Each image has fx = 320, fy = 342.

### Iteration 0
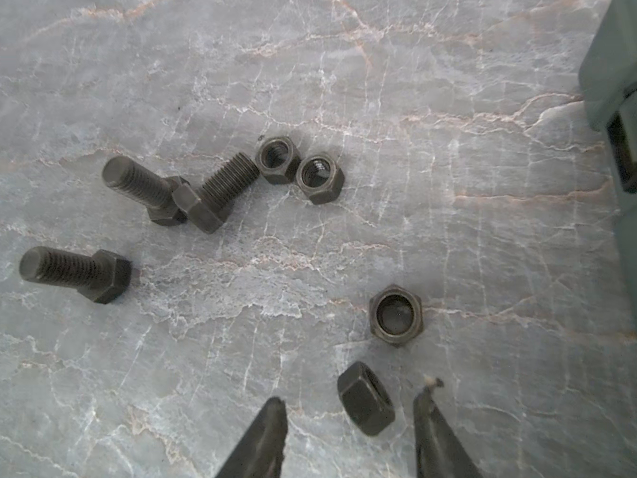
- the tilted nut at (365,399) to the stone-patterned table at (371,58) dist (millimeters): 160

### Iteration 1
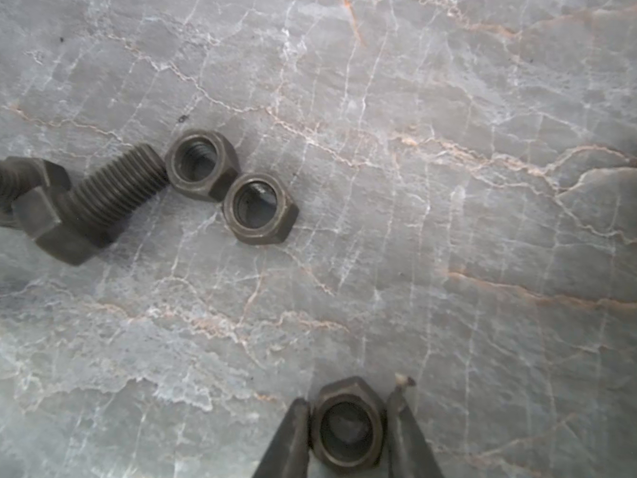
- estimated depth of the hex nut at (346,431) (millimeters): 78
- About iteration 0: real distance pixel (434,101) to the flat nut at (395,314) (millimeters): 101
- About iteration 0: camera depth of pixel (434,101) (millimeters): 156
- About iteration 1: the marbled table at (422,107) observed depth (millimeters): 110
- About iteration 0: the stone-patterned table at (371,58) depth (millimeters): 176
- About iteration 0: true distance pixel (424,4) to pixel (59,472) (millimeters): 294
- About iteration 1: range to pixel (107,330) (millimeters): 118
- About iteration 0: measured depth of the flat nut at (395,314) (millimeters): 133
